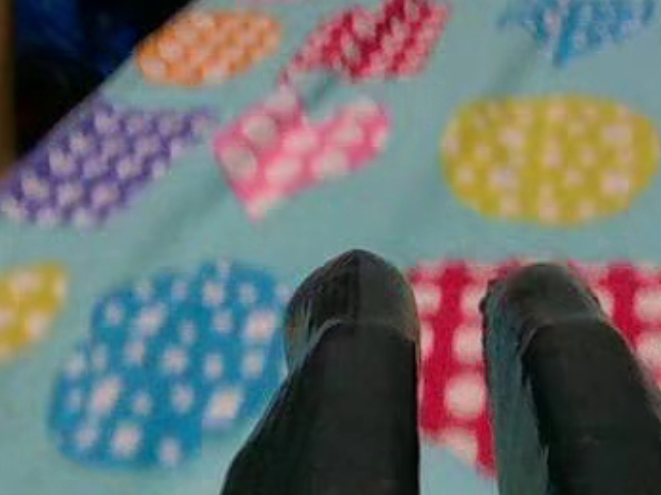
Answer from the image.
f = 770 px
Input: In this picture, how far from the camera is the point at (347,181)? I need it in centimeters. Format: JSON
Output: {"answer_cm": 48.9}
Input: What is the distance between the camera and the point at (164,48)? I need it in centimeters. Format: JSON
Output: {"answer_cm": 71.2}
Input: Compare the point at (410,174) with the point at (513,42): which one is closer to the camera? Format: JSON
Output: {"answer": "point at (410,174)"}
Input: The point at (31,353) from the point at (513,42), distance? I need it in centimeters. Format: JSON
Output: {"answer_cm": 40.7}
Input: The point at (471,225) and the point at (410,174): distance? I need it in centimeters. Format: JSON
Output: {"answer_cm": 6.6}
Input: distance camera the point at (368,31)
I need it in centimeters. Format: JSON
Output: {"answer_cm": 66.2}
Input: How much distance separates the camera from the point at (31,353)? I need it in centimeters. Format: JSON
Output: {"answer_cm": 42.3}
